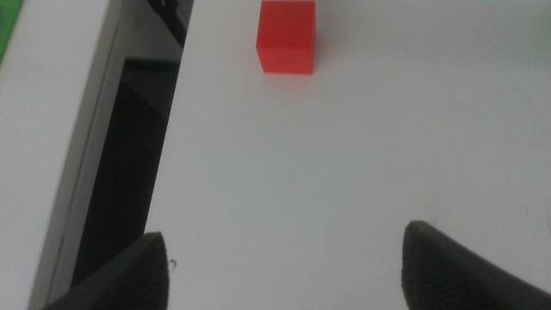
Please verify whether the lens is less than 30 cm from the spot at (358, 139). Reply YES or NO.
NO
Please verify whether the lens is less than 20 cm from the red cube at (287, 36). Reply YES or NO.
NO
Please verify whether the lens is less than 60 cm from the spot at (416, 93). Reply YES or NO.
YES
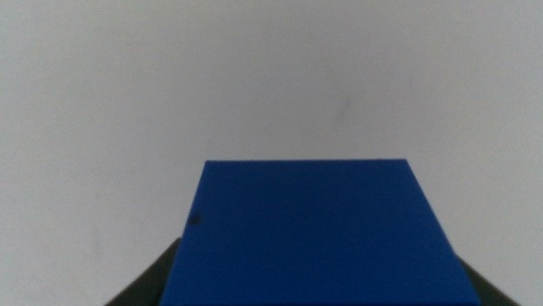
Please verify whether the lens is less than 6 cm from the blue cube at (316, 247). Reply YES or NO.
NO
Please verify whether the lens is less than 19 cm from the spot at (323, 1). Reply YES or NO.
NO
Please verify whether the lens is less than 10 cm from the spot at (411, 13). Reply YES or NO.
NO
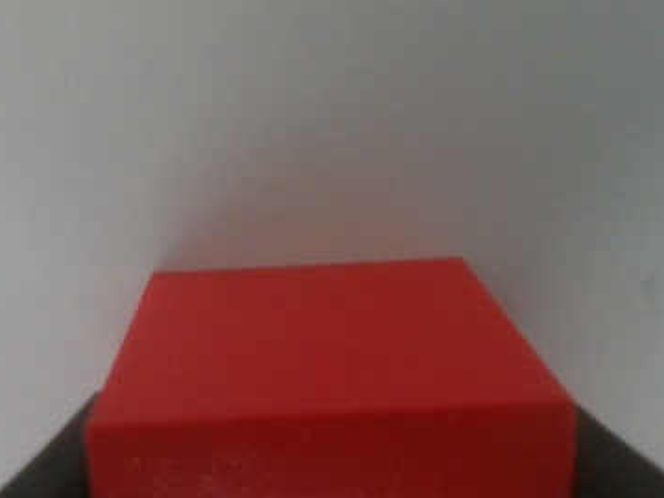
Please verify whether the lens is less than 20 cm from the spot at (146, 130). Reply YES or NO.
YES
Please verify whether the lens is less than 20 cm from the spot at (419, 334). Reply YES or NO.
YES
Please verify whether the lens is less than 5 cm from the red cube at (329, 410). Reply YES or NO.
NO
